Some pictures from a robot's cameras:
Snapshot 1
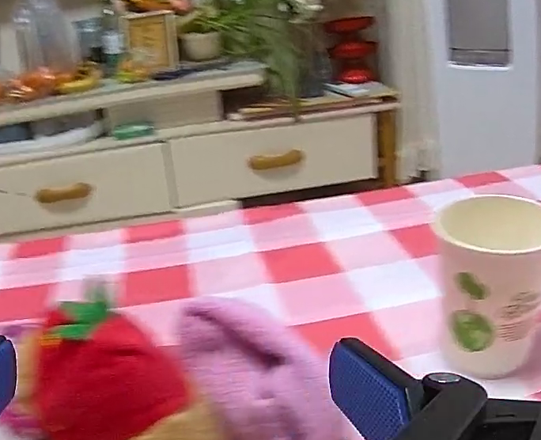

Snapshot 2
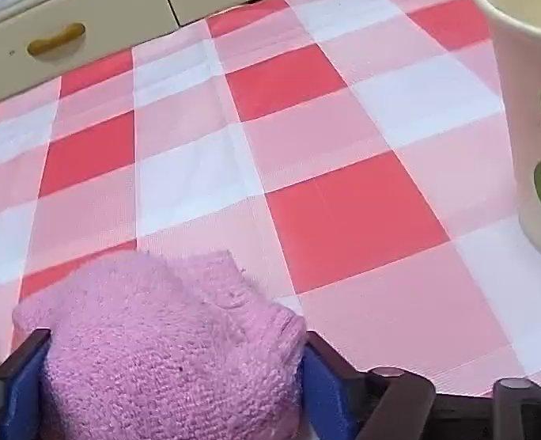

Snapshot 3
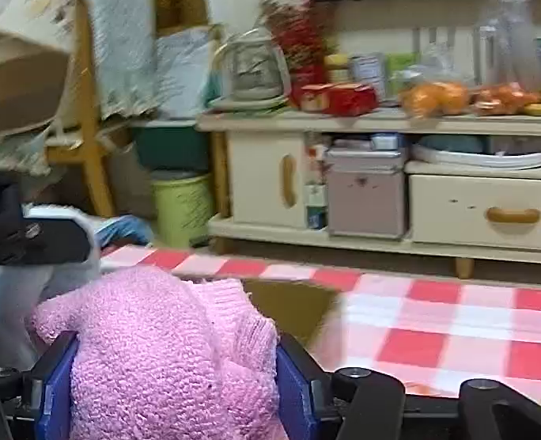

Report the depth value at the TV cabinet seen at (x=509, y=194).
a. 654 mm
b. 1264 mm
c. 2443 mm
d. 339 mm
b. 1264 mm

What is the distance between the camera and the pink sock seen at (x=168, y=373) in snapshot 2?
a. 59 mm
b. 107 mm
b. 107 mm

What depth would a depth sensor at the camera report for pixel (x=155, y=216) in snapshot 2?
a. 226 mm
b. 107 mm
a. 226 mm

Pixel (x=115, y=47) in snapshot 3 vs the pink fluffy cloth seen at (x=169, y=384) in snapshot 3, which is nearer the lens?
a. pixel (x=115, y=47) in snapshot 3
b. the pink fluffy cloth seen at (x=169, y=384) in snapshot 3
b. the pink fluffy cloth seen at (x=169, y=384) in snapshot 3

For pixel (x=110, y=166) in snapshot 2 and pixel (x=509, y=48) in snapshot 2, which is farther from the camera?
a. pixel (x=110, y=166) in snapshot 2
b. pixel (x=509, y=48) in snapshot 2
a. pixel (x=110, y=166) in snapshot 2

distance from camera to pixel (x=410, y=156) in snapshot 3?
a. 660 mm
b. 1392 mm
b. 1392 mm

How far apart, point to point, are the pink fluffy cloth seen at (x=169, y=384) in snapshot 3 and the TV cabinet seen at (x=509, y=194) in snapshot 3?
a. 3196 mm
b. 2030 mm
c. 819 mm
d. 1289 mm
d. 1289 mm

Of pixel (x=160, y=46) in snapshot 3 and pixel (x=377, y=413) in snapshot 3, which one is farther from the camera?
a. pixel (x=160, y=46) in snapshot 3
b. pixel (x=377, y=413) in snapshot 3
a. pixel (x=160, y=46) in snapshot 3

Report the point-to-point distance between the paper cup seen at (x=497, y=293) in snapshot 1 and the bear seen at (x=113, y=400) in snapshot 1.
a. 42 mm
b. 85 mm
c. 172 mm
c. 172 mm

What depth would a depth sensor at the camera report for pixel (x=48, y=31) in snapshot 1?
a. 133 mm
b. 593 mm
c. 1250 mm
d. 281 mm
c. 1250 mm

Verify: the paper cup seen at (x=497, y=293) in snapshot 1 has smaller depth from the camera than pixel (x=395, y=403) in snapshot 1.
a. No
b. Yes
a. No

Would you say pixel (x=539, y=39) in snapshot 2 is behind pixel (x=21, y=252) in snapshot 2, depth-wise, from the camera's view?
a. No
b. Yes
a. No

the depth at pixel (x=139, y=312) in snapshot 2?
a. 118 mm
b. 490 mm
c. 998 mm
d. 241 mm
a. 118 mm

